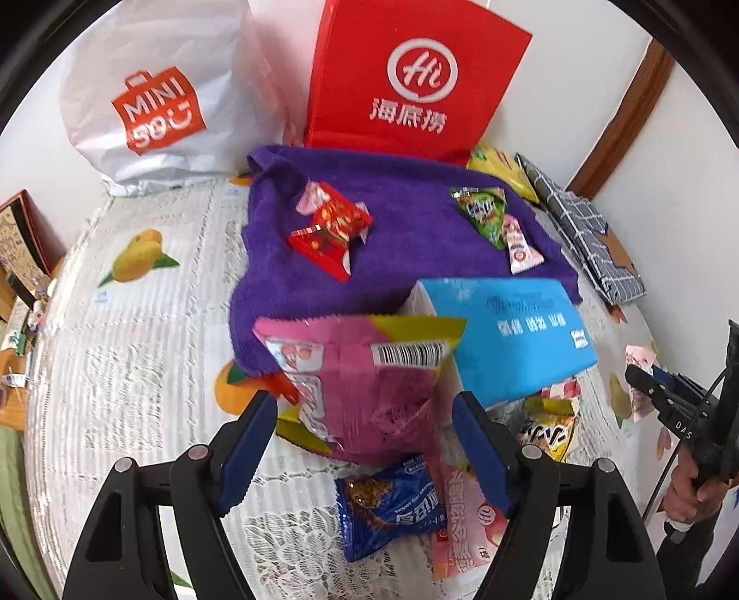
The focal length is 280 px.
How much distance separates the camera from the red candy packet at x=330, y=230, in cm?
It's about 20.3 cm away.

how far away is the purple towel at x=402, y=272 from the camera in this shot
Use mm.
Roughly 244 mm from the viewpoint.

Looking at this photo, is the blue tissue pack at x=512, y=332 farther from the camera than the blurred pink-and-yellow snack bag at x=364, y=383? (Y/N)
Y.

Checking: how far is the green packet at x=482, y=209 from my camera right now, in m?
It's about 0.285 m away.

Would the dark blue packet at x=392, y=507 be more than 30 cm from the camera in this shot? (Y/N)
N.

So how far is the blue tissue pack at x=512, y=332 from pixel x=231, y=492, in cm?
Estimated: 16.8 cm.

